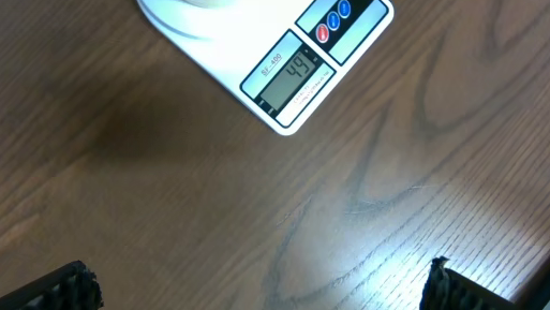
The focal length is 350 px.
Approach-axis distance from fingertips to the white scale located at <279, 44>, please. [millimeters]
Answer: 241 mm
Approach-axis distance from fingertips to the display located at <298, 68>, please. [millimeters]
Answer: 234 mm
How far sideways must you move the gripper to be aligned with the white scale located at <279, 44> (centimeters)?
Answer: 1.5 cm to the right
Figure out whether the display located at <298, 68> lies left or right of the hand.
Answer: right
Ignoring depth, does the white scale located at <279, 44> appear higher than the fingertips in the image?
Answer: yes
